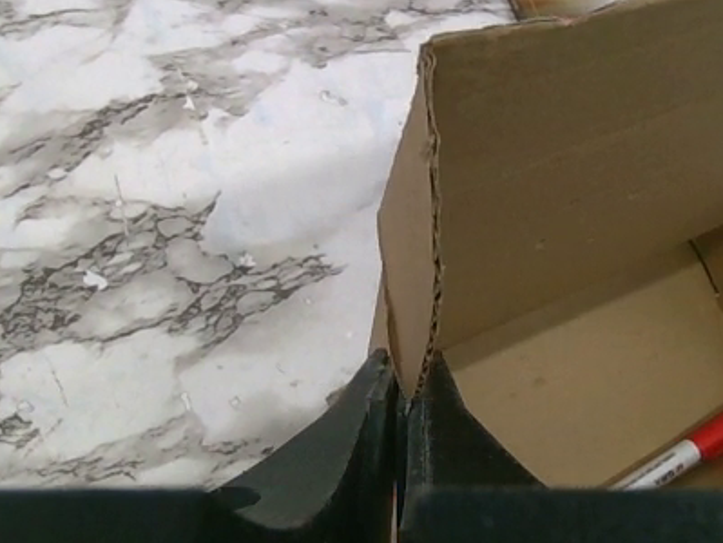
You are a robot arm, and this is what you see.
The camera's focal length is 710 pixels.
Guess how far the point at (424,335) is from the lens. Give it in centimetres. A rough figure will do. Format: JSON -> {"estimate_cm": 12}
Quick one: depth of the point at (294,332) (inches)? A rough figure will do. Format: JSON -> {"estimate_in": 11}
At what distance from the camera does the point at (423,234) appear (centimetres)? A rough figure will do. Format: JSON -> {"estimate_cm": 11}
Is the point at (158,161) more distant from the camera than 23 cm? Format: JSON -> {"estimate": true}
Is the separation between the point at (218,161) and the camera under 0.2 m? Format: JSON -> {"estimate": false}
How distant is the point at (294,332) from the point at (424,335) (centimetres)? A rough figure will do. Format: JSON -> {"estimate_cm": 16}
